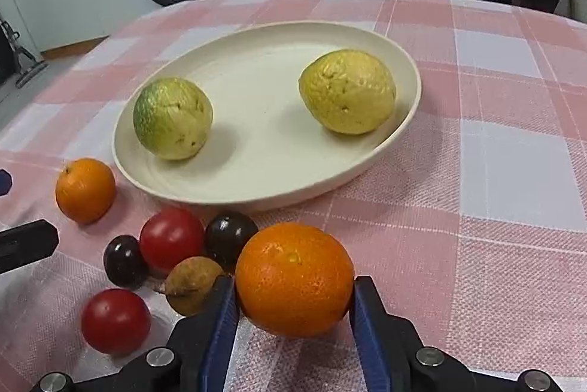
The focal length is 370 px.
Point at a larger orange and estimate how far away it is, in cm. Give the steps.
Position in the image: (294, 271)
Endpoints: (235, 267), (351, 292)
Span in pixels = sqrt((351 - 235)^2 + (292 - 267)^2) = 119 px
Physical span: about 3.7 cm
Depth = focal length * physical span / span in pixels = 370 * 3.7 / 119 = 11.5 cm
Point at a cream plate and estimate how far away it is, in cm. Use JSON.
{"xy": [267, 155], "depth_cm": 20.6}
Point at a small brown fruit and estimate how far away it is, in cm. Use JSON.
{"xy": [187, 285], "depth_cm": 13.5}
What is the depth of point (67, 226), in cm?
20.1
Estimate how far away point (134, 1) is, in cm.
138.8
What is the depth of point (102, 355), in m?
0.141
